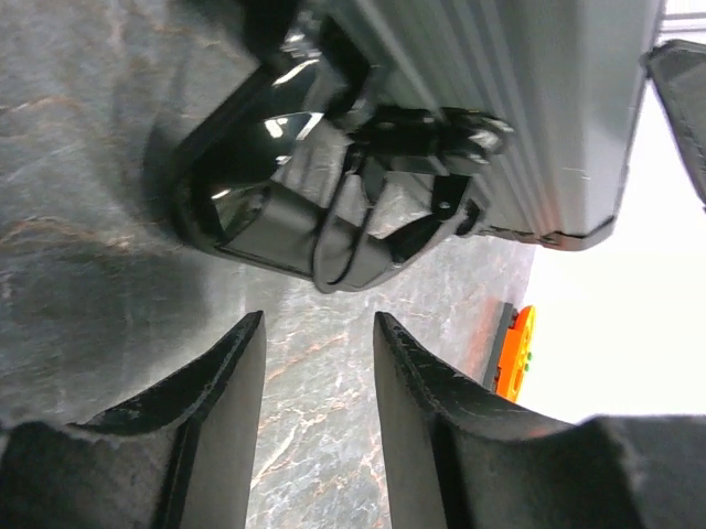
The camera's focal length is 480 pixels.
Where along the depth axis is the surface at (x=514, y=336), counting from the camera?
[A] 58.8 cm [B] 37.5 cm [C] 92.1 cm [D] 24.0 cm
A
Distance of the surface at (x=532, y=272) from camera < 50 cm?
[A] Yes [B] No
B
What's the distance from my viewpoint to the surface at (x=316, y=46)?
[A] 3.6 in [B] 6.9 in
A
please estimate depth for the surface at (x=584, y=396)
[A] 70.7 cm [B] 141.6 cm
A
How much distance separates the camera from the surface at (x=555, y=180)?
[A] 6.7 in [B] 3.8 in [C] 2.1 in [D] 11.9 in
A
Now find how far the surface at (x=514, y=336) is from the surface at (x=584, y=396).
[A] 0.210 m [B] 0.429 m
A
